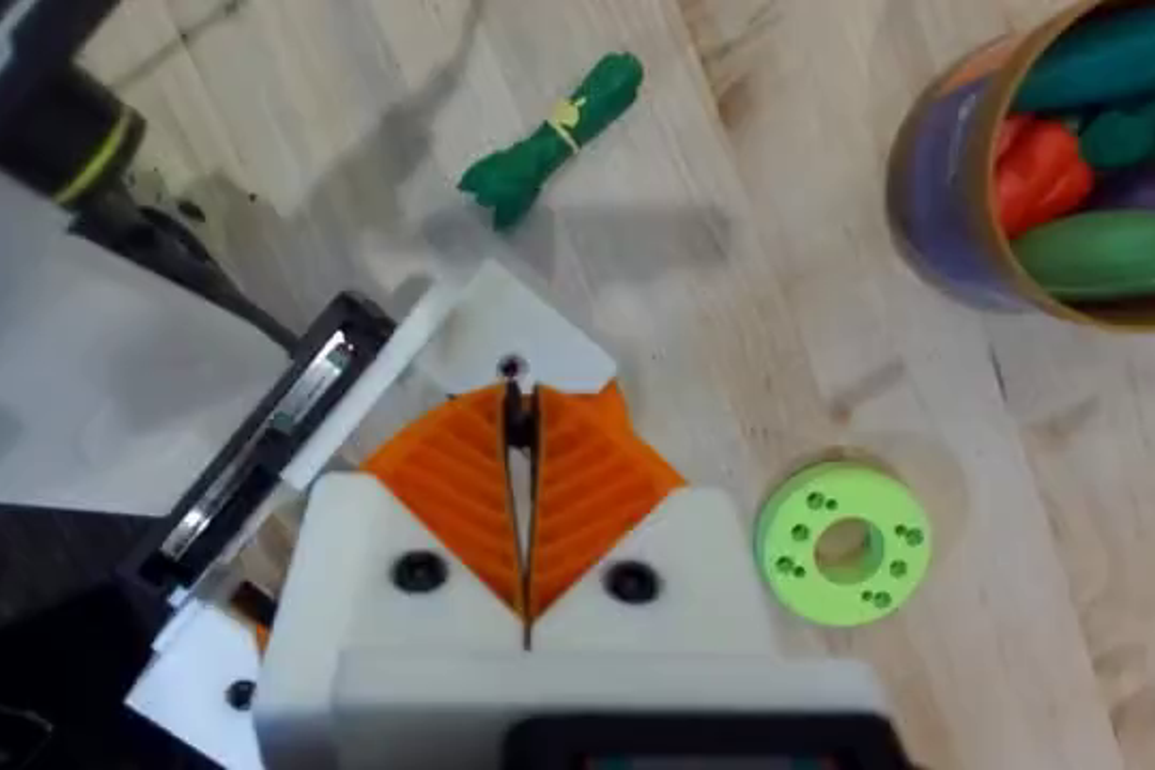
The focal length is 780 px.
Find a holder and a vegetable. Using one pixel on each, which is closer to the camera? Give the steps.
Holder: at (493, 321), depth ≈ 23.2 cm
Vegetable: at (550, 137), depth ≈ 37.3 cm
Comparison: 23.2 < 37.3
Closer to the camera: holder
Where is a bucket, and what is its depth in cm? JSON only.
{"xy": [967, 204], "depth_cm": 31.7}
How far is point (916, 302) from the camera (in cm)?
40.9
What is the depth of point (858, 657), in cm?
44.6
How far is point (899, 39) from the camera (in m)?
0.385
